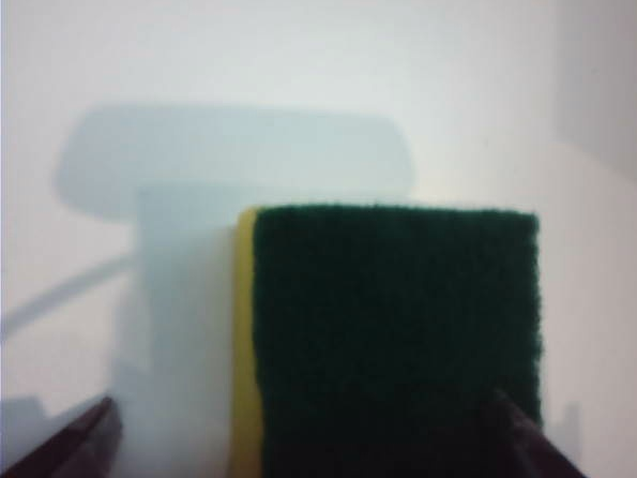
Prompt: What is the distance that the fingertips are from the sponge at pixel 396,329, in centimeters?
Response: approx 2.5 cm

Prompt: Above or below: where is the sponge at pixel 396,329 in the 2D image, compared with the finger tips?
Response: above

